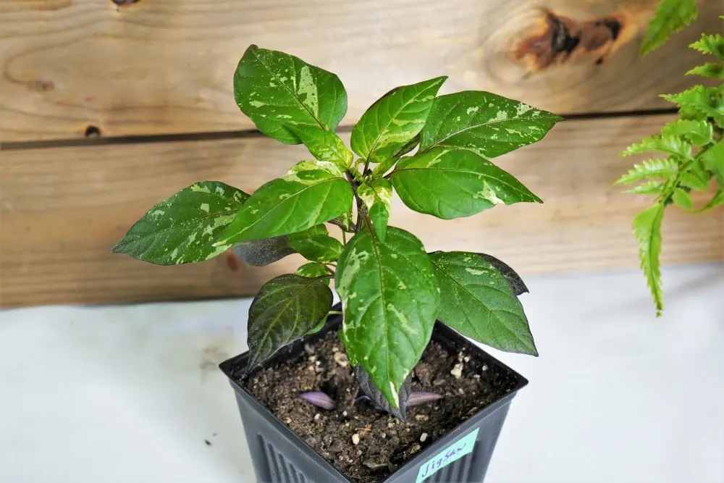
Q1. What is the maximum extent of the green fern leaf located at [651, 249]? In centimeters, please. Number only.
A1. 5.2

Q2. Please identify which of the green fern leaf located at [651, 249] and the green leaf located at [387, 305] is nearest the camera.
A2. green leaf

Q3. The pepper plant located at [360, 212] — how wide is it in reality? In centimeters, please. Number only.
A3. 13.8

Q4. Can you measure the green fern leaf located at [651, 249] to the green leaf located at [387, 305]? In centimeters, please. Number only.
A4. 20.0

